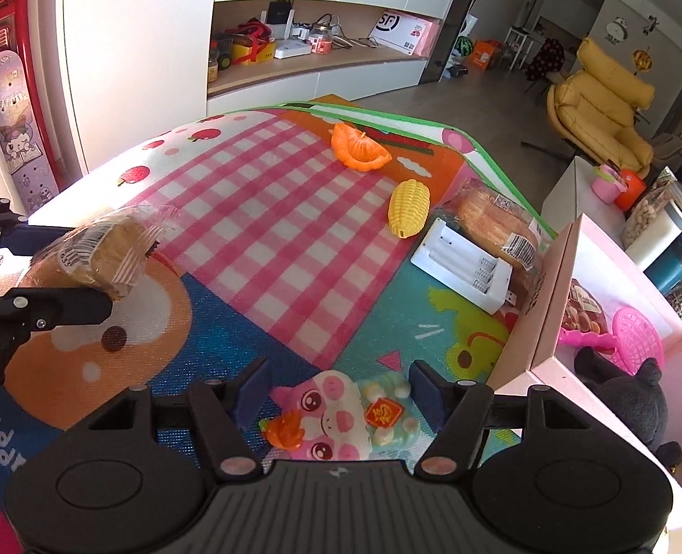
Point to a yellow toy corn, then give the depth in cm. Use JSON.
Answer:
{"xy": [409, 208], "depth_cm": 24.8}

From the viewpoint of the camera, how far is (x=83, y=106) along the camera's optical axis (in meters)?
0.587

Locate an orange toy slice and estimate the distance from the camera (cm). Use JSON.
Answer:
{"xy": [359, 149], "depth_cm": 29.4}

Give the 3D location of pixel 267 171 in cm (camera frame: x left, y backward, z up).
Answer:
(6.1, -27.0, 8.8)

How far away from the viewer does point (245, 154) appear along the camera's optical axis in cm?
27.6

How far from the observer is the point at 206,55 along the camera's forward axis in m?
0.792

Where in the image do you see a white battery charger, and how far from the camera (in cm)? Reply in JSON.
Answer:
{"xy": [464, 265], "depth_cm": 25.1}

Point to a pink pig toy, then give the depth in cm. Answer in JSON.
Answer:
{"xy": [334, 416], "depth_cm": 12.8}

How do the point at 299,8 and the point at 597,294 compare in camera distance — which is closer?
the point at 597,294

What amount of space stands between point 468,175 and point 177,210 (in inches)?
11.98

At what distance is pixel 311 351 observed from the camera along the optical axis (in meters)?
0.191

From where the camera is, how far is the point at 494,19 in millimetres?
3099

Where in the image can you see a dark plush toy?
(626, 398)

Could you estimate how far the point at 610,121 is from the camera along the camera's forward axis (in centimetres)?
154.2

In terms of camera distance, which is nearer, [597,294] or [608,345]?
[608,345]

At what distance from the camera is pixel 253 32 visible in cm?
97.8

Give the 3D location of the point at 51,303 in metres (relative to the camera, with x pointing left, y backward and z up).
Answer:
(0.123, -0.106, -0.011)

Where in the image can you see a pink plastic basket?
[638,345]

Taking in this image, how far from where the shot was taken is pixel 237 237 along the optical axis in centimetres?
22.4

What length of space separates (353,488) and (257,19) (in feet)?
5.187

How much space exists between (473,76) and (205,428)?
3718mm

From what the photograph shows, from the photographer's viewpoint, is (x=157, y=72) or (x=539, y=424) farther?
(x=157, y=72)

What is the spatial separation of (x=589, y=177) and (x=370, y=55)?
4.087 ft
